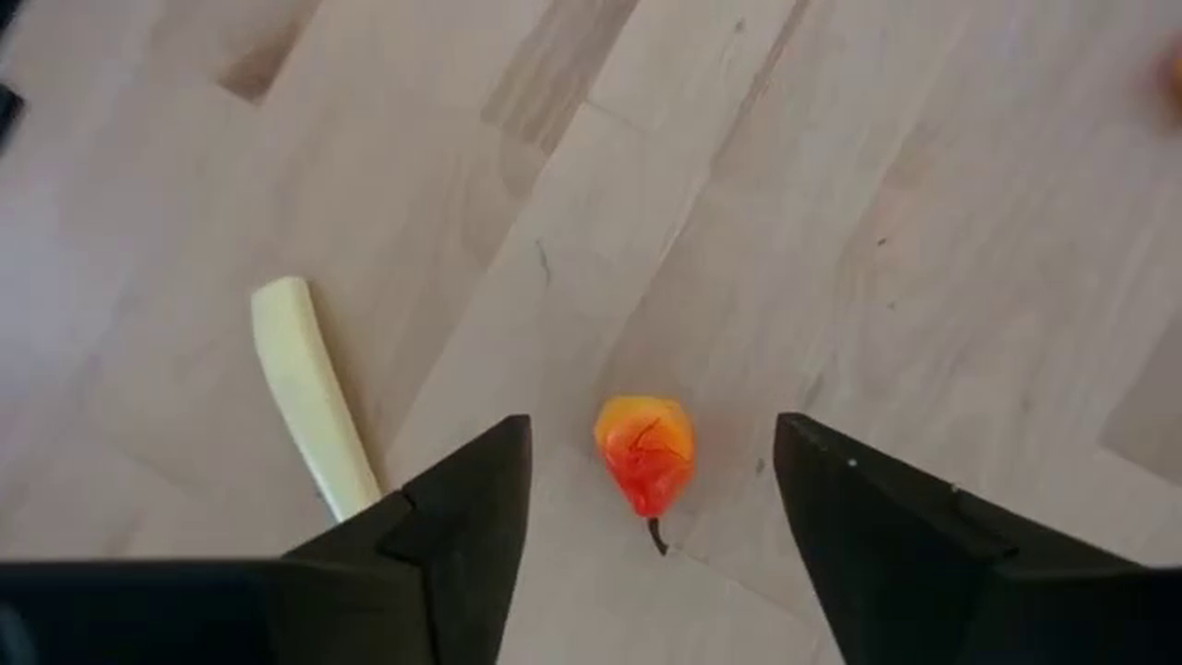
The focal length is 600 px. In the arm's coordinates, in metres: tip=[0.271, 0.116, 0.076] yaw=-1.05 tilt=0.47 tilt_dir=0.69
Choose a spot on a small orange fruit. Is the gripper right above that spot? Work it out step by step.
Small orange fruit: pixel (645, 453)
Where the gripper would land: (649, 426)
Gap right in the picture: about -0.001 m
Gap up in the picture: about -0.008 m
Picture right, in the arm's axes = (cos(yaw), sin(yaw)) = (cos(-1.05), sin(-1.05)) = (0.498, -0.867)
Picture up, in the arm's axes = (-sin(yaw), cos(yaw)) = (0.867, 0.498)
Move = gap right * picture right + gap up * picture up = -0.001 * (0.498, -0.867) + (-0.008) * (0.867, 0.498) = (-0.007, -0.003) m
New position = tip + move = (0.271, 0.116) + (-0.007, -0.003) = (0.264, 0.113) m
Length of the move = sqrt((-0.007)^2 + (-0.003)^2) = 0.008 m
Lined up (within 0.02 m)? 0.008 < 0.02, so yes
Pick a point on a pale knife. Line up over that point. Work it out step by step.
Pale knife: pixel (311, 399)
Where the gripper would land: (649, 426)
Gap right in the picture: about -0.103 m
Gap up in the picture: about 0.007 m
Picture right, in the arm's axes = (cos(yaw), sin(yaw)) = (cos(-1.05), sin(-1.05)) = (0.498, -0.867)
Picture up, in the arm's axes = (-sin(yaw), cos(yaw)) = (0.867, 0.498)
Move = gap right * picture right + gap up * picture up = -0.103 * (0.498, -0.867) + 0.007 * (0.867, 0.498) = (-0.045, 0.093) m
New position = tip + move = (0.271, 0.116) + (-0.045, 0.093) = (0.226, 0.209) m
Length of the move = sqrt((-0.045)^2 + 0.093^2) = 0.103 m
Lined up to begin with (within 0.02 m)? 0.103 >= 0.02, so no
